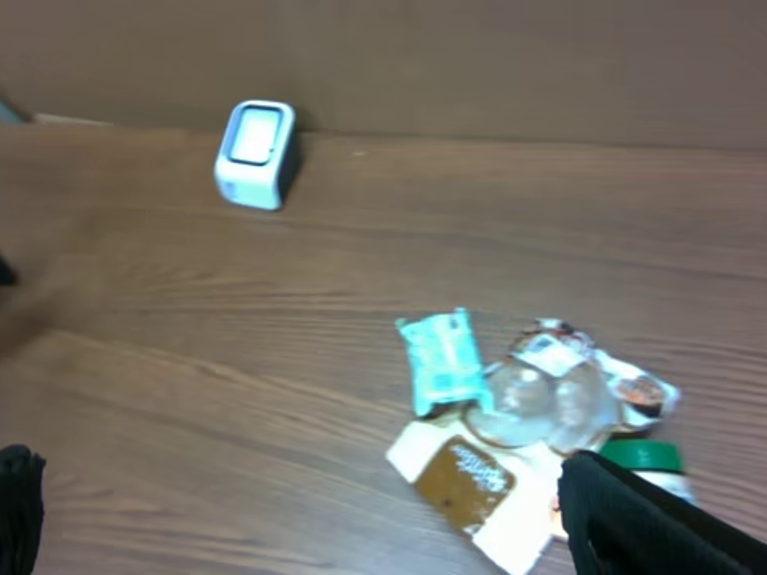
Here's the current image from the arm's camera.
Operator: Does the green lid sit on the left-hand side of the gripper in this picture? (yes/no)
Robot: No.
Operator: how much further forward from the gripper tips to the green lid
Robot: Approximately 0.250 meters.
